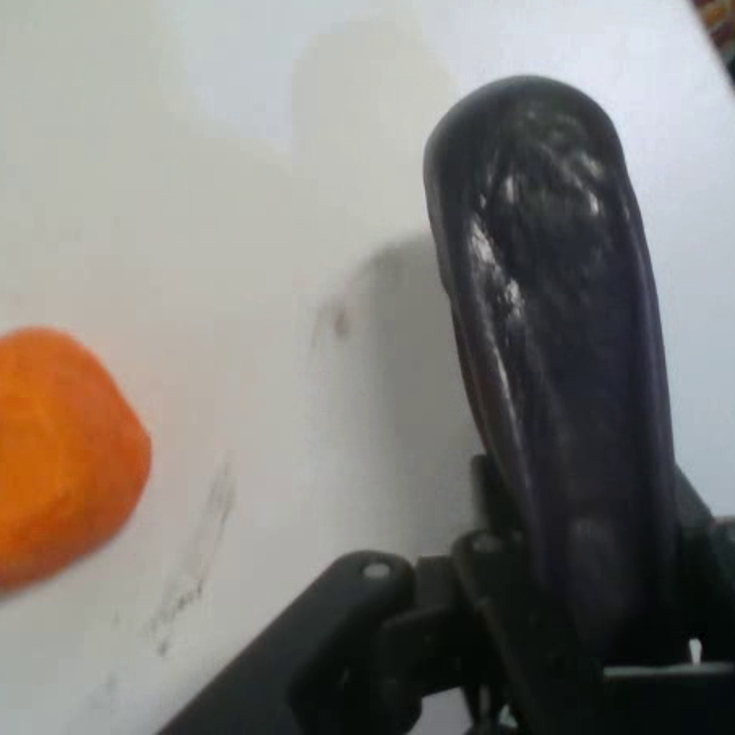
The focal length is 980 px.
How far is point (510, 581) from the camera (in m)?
0.125
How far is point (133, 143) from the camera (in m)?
0.255
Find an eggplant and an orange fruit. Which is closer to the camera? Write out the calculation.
Eggplant: at (558, 362), depth ≈ 15.5 cm
Orange fruit: at (4, 458), depth ≈ 20.4 cm
Depths: 15.5 < 20.4
Closer: eggplant
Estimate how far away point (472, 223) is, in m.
0.159
